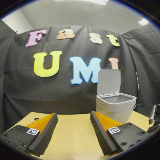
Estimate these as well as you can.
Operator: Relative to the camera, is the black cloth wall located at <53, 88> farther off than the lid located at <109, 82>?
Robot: yes
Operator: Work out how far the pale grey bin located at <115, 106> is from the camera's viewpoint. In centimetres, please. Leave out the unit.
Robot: 29
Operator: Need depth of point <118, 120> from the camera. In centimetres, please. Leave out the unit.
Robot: 29
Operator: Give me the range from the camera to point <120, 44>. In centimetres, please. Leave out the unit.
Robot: 98
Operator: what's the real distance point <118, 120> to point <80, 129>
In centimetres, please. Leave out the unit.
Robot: 30
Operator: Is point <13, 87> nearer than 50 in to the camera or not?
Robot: yes
